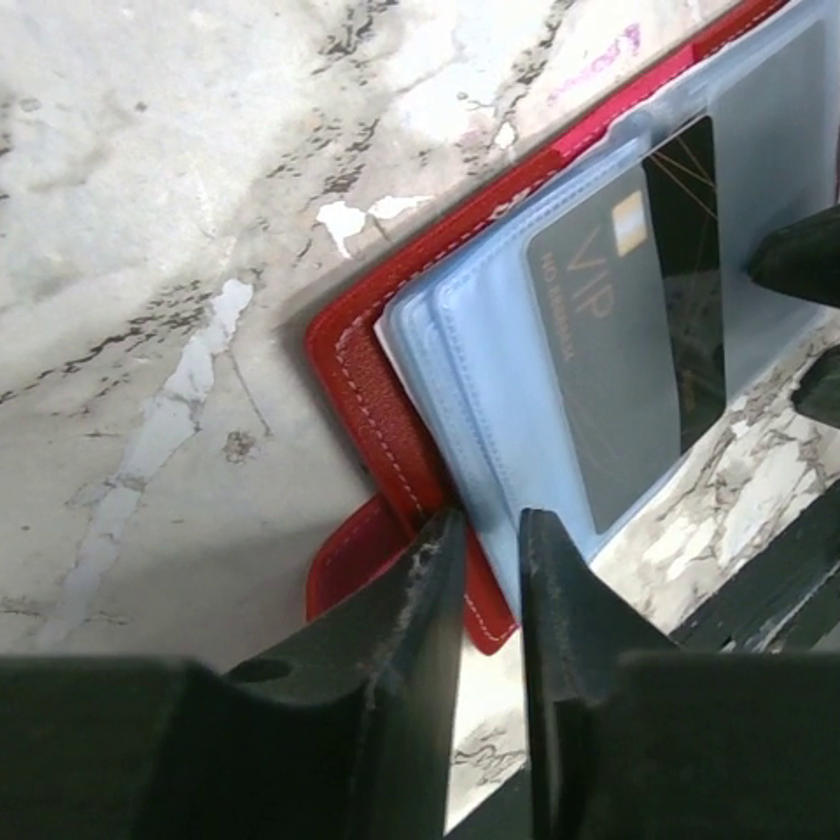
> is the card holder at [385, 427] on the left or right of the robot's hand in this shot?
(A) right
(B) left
(B)
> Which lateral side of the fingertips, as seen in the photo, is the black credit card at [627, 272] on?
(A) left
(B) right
(B)
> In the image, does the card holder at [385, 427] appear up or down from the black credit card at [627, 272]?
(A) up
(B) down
(B)
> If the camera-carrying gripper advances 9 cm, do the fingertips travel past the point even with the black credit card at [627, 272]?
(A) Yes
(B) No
(A)
